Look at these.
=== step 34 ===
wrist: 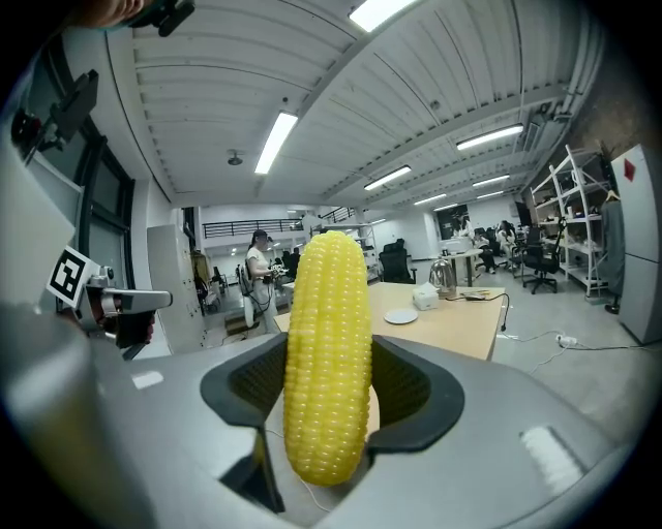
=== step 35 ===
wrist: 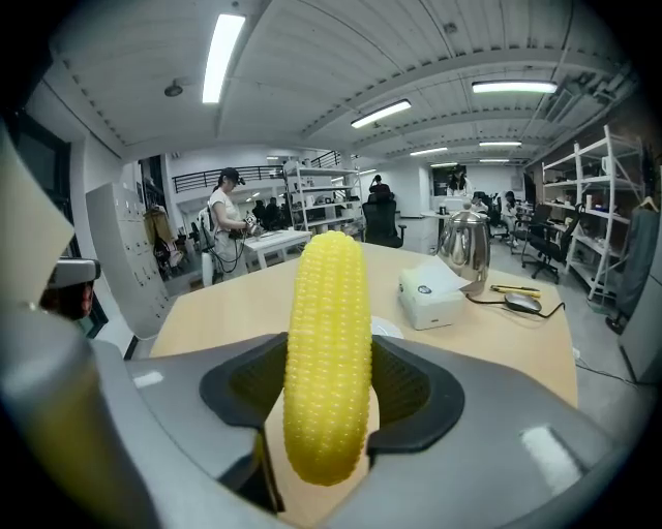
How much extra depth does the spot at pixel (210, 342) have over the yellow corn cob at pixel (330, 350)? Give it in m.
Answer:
0.21
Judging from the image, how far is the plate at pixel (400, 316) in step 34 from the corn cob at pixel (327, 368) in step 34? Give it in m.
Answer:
0.70
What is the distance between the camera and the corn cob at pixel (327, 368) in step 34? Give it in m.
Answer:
0.06
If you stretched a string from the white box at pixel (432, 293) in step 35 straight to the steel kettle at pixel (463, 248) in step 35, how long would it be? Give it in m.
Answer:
0.17
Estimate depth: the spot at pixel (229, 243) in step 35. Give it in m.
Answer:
1.36
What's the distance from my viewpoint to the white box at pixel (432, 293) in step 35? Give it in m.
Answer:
0.25
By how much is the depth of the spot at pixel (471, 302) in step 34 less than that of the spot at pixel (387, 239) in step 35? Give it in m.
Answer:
1.52
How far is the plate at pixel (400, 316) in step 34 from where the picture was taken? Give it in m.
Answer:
0.65
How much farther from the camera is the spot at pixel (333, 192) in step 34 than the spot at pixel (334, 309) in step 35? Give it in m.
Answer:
3.91
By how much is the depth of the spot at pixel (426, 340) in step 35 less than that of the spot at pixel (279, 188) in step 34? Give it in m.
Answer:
3.23
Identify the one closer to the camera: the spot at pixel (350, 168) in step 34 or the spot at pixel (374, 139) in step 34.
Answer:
spot at pixel (374, 139) in step 34
